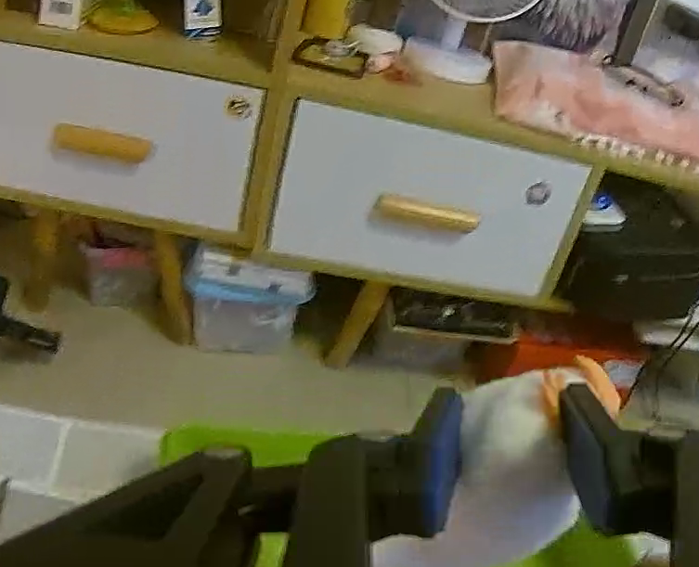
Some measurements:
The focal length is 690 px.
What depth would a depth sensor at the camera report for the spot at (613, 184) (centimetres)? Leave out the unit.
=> 94.5
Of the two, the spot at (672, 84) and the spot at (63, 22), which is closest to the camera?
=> spot at (63, 22)
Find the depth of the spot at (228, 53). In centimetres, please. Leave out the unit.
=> 76.5
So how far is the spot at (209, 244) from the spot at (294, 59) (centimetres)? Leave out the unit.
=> 25.4
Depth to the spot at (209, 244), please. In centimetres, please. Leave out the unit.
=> 88.0
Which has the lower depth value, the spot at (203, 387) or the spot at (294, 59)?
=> spot at (294, 59)
